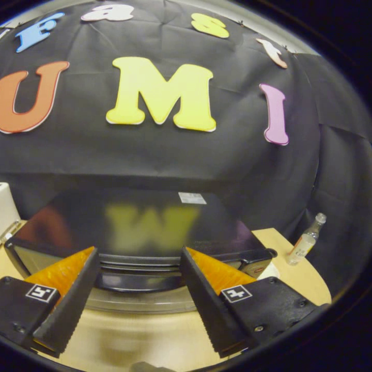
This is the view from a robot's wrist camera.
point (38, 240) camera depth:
5 in
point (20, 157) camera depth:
13 in
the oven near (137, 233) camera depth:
7 in
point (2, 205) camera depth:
9 in
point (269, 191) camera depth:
27 in
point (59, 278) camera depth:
3 in
